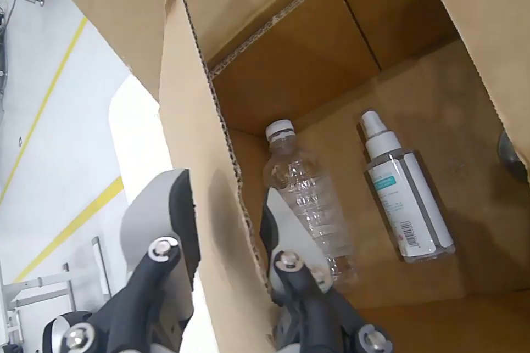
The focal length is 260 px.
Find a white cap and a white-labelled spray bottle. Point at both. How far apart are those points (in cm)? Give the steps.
White cap: pixel (280, 128), depth: about 28.1 cm
White-labelled spray bottle: pixel (407, 203), depth: about 21.2 cm
Gap across the image: about 12.0 cm
Depth gap = 28.1 - 21.2 = 6.9 cm
Total distance = sqrt(gap across the image^2 + depth gap^2) = sqrt(12.0^2 + 6.9^2) = 13.8 cm
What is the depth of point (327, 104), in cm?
28.1
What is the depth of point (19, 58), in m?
3.264
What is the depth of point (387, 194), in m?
0.221
